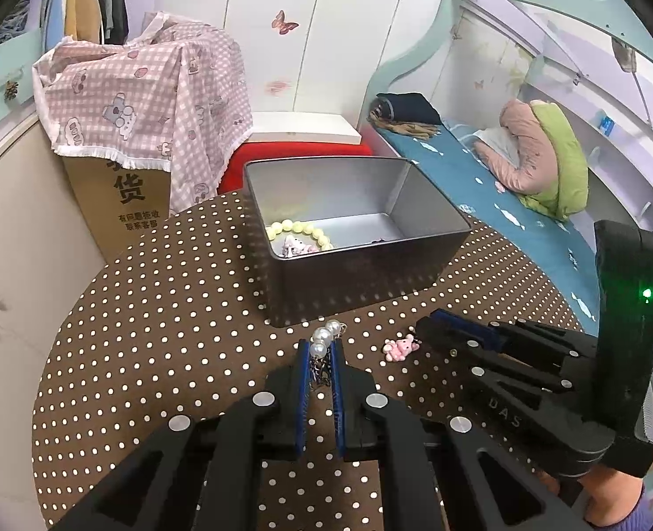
Query: camera to the surface at (216,324) longer than camera to the surface at (370,240)?
Result: nope
Query: camera to the surface at (463,89) longer than camera to the surface at (303,479)?
Result: yep
Query: camera to the surface at (491,252) longer than camera to the surface at (314,505)?
Result: yep
